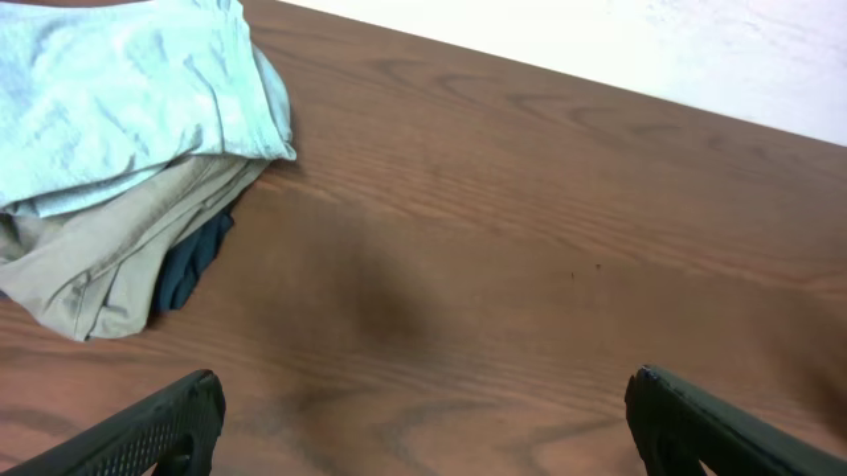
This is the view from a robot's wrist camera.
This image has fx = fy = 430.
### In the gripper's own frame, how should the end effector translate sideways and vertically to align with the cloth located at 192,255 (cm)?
In the gripper's own frame, pointing the fingers straight at the cloth located at 192,255 calls for a shift of 19.8 cm to the left and 10.0 cm down.

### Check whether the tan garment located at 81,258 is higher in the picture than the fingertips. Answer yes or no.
Yes.

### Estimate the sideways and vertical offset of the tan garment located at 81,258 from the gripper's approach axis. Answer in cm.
The gripper should go 24.2 cm to the left and 7.1 cm down.

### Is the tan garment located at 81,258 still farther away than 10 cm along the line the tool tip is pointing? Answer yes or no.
Yes

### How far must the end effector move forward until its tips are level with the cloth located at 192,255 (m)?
0.246 m ahead.

